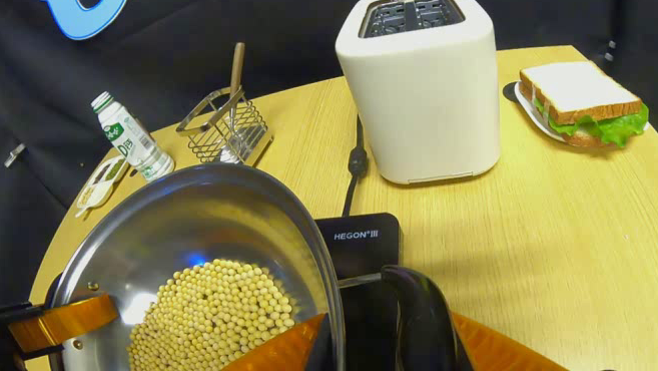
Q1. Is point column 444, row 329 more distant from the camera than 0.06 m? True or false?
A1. True

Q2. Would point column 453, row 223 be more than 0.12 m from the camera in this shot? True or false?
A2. True

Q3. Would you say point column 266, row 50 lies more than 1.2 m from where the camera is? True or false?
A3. False

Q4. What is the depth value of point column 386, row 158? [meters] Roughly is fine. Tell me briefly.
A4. Point column 386, row 158 is at a depth of 0.29 m.

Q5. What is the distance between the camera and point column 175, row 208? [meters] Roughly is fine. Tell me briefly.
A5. The z-distance from the camera to point column 175, row 208 is 0.24 m.

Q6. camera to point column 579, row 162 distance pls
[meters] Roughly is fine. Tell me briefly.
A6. The camera is separated from point column 579, row 162 by 0.25 m.

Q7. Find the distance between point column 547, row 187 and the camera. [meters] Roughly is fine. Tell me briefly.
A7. Looking through the camera, point column 547, row 187 is about 0.25 m away.

